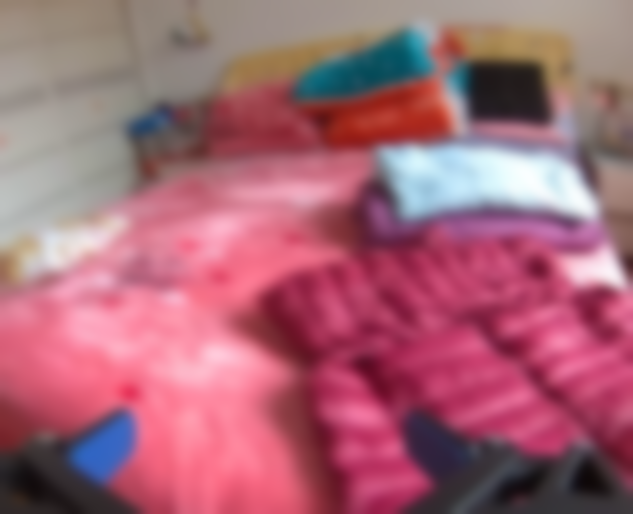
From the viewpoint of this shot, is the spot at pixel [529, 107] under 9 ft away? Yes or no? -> Yes
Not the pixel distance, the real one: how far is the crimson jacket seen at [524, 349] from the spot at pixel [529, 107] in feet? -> It comes to 4.3 ft.
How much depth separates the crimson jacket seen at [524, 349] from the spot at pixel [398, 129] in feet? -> Estimated 3.5 ft.
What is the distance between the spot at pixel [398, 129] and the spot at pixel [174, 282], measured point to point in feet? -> About 3.6 ft, straight-line.
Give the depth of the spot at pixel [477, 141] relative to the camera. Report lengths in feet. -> Depth: 4.8 ft.
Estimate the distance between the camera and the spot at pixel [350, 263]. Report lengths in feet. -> Depth: 1.8 ft.
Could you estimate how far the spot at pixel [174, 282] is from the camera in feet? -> Approximately 2.3 ft.
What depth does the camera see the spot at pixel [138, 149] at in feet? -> I'd estimate 8.6 ft.
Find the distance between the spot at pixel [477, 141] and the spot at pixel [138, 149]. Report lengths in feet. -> About 7.1 ft.
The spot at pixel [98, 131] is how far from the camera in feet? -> Roughly 7.7 ft from the viewpoint.
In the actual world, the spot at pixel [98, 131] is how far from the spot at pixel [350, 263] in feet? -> Just about 8.0 ft.
